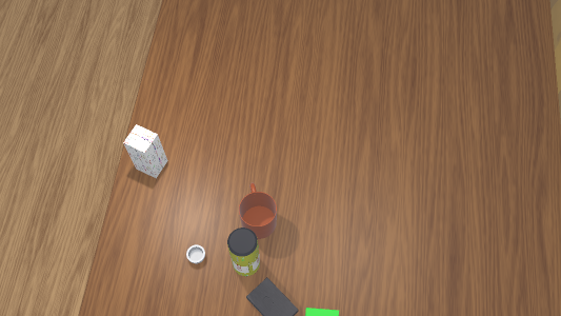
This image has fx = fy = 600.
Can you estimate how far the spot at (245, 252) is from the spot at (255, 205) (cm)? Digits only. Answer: 18.7
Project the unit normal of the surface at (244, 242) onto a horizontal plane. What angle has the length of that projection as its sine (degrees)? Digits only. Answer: 0
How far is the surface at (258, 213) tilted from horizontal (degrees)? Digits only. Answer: 0
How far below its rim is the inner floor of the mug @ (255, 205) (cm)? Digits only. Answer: 6.8
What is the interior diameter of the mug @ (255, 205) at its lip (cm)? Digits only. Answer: 6.9
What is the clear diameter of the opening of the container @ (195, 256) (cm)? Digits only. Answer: 2.8
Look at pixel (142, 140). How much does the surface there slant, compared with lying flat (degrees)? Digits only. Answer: 0
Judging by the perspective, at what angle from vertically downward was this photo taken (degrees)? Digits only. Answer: 27
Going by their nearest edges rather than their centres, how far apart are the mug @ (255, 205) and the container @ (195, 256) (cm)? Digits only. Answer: 8.6
